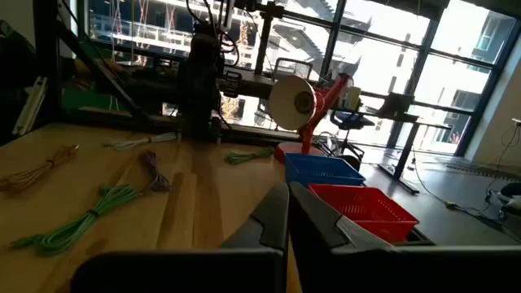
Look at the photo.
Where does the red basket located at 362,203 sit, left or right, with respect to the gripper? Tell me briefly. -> Right, judging by the image.
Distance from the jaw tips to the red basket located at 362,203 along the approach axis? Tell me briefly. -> 32.8 centimeters forward.
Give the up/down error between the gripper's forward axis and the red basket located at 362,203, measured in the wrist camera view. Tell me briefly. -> Around 21.6 centimeters down, I think.
